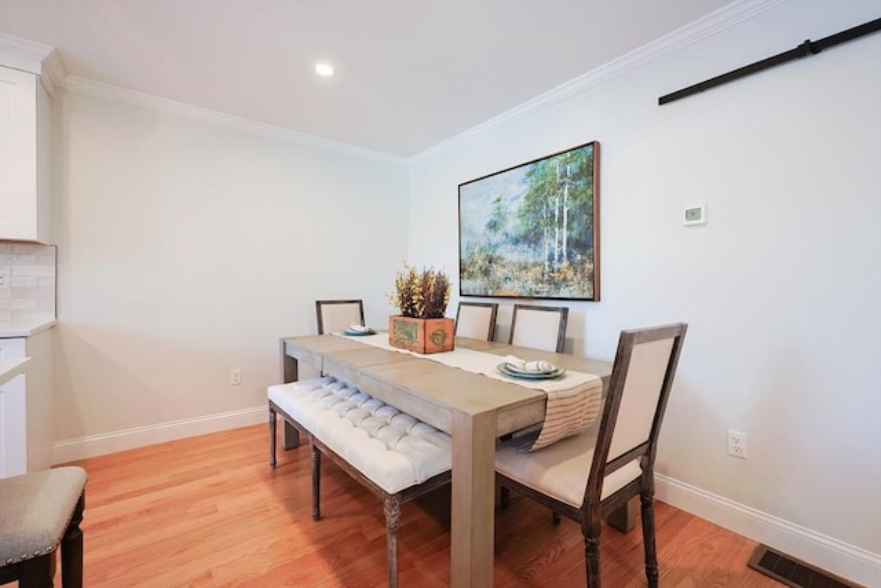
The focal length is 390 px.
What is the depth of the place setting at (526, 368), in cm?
152.9
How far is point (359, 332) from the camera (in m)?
2.717
